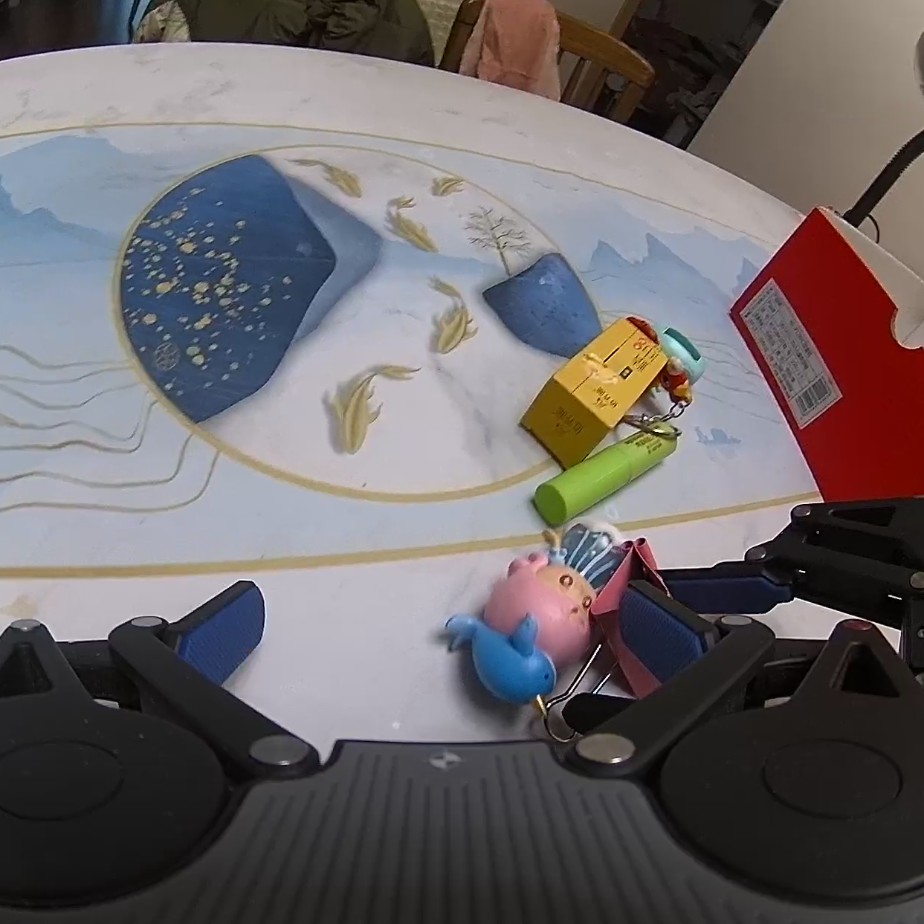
To get to the pink cloth at (513, 50), which way along the depth axis does the green tube move, closer to the camera or farther from it? -> farther
The yellow box at (595, 389) is the target. Does the pink cloth at (513, 50) need to go farther from the camera or closer to it to reach it? Answer with one word. -> closer
Keeping the camera still, which direction would the green tube have to move to be centred left-to-right in the image? Answer left or right. -> left
Is the yellow box at (595, 389) less than 0.058 m in width? Reply YES or NO. -> YES
